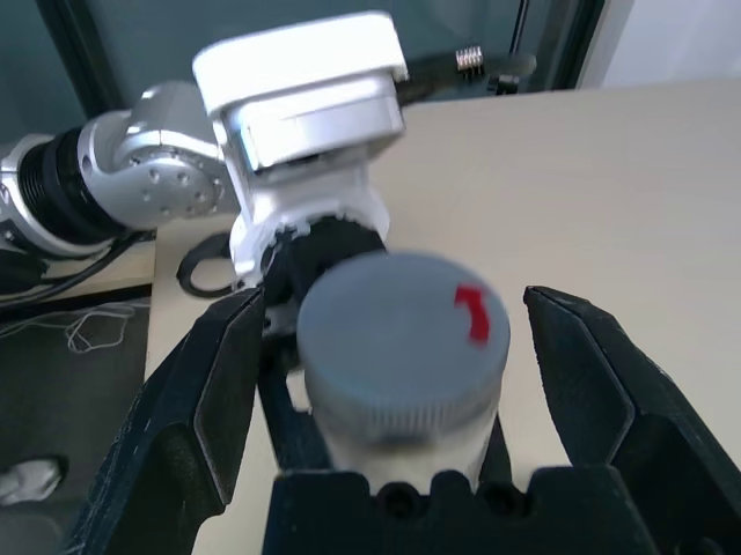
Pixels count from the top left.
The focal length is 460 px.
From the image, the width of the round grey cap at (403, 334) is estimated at 5 cm.
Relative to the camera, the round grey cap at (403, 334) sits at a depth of 11 cm.
